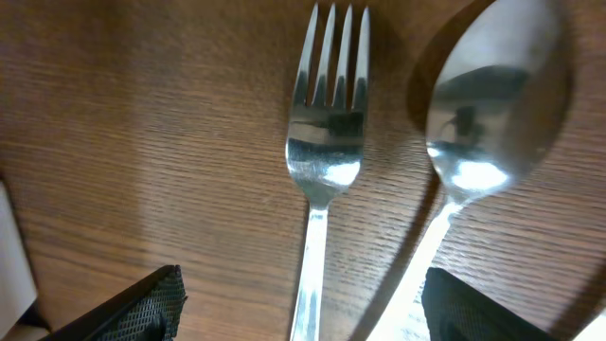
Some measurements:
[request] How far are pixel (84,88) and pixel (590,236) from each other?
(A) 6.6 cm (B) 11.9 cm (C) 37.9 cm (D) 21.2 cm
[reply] (D) 21.2 cm
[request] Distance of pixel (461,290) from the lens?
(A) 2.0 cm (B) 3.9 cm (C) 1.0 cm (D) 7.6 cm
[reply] (D) 7.6 cm
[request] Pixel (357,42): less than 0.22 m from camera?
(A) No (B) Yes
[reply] (B) Yes
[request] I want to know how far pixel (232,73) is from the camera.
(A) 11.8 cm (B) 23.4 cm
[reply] (A) 11.8 cm
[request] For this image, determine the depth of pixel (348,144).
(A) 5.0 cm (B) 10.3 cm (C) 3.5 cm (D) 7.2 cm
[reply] (B) 10.3 cm
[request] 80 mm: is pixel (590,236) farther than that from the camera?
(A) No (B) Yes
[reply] (B) Yes
